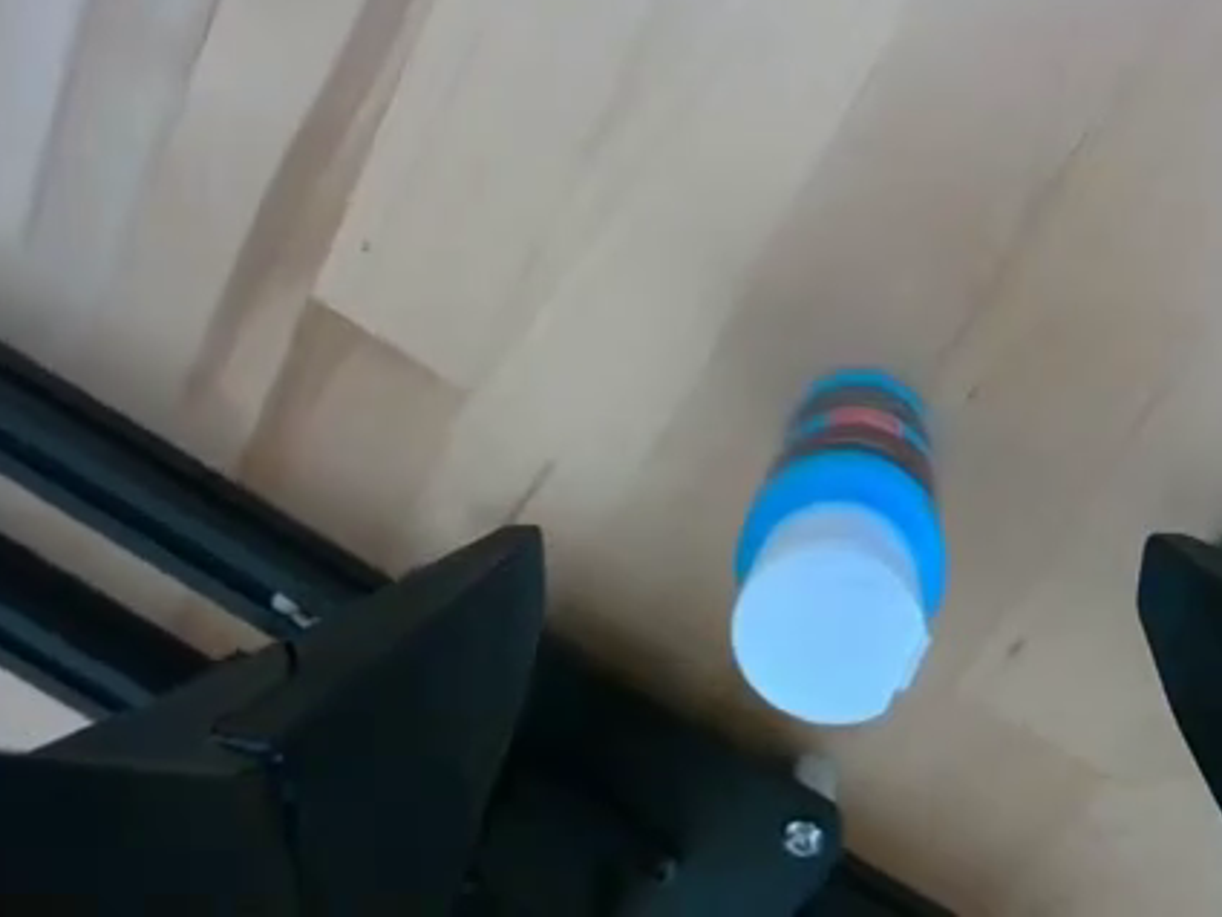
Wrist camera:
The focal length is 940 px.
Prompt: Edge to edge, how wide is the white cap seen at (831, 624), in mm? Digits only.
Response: 26

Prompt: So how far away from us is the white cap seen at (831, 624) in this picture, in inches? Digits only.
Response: 5.1

